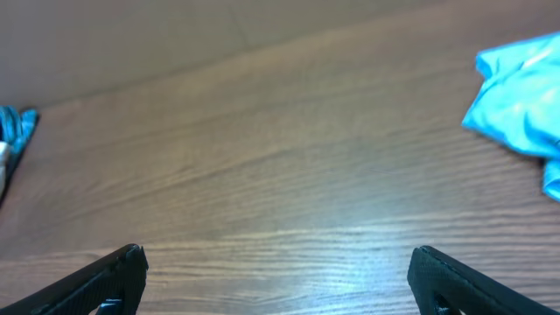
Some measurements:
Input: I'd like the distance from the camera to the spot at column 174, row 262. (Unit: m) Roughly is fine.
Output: About 0.37 m.
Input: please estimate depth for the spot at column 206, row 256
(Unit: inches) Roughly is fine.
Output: About 14 in.
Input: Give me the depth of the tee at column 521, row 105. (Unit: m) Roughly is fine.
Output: About 0.31 m.
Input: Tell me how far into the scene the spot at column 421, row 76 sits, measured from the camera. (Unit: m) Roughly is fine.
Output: About 0.41 m.
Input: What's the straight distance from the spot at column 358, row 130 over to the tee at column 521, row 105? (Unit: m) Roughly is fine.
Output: About 0.18 m.
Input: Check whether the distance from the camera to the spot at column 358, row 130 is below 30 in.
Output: Yes.
